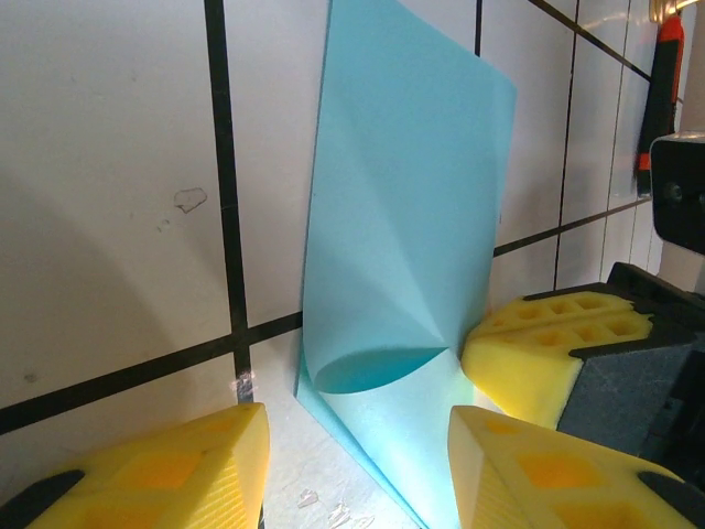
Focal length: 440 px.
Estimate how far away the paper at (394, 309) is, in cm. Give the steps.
Physical size ~ 13.8 cm
Opposite edges: (376, 479), (425, 24)
Apparent size = sqrt((425 - 376)**2 + (479 - 24)**2) = 458 px
Depth = focal length * physical size / apparent size = 440 * 13.8 / 458 = 13.3 cm
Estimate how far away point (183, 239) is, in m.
0.080
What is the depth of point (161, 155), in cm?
7.5
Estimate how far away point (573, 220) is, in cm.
25.1
